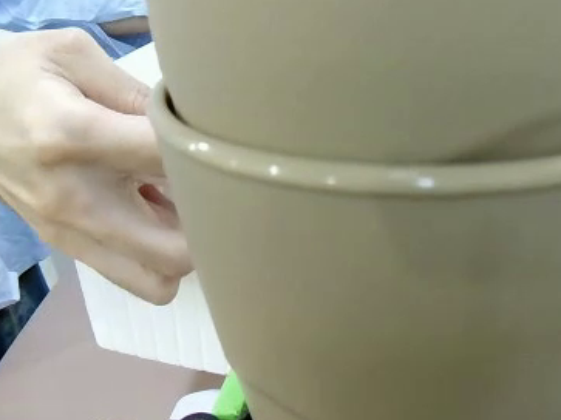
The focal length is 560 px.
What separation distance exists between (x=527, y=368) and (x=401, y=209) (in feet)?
0.114

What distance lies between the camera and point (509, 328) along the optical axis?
0.222ft

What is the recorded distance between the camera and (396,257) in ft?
0.207

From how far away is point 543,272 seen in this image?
0.063 metres

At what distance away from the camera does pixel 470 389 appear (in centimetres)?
7.4

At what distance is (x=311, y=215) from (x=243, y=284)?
0.019 meters

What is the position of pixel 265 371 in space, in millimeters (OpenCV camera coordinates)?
(-3, 26, 87)

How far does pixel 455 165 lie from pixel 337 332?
0.091ft

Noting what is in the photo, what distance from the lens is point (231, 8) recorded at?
0.188 ft

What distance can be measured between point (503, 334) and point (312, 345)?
0.026 m

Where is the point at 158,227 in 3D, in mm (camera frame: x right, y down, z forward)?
(-50, 8, 224)

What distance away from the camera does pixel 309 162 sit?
0.204 feet

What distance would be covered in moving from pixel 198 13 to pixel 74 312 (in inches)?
23.03

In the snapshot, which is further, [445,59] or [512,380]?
[512,380]

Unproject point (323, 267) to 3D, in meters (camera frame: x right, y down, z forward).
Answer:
(0.005, 0.007, 0.067)

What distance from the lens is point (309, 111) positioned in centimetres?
6.0

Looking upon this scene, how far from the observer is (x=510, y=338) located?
6.9 centimetres

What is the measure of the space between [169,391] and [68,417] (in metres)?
0.094

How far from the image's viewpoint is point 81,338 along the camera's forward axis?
54.3cm
